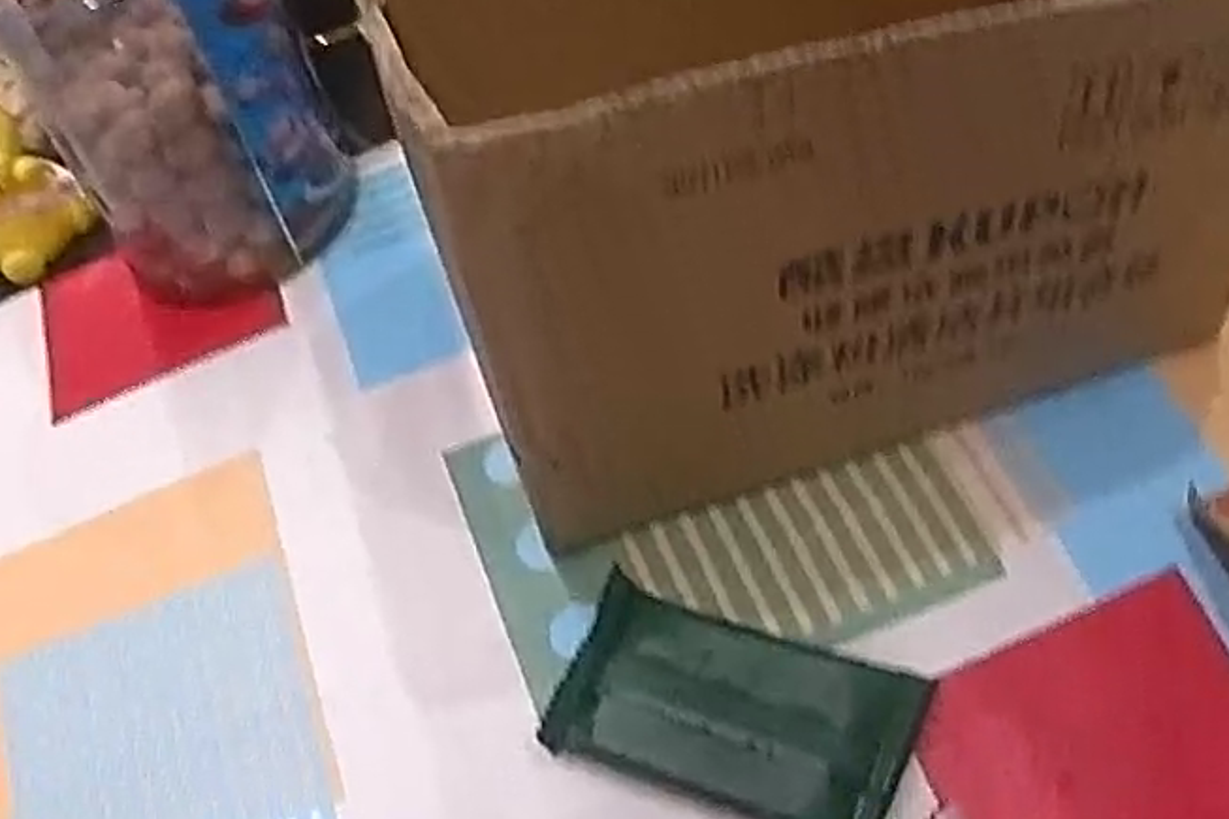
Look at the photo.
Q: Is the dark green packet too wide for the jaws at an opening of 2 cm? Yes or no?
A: yes
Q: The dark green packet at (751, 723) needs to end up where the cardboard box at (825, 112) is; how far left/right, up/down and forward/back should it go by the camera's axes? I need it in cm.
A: 0.2 cm right, 12.9 cm up and 7.4 cm back
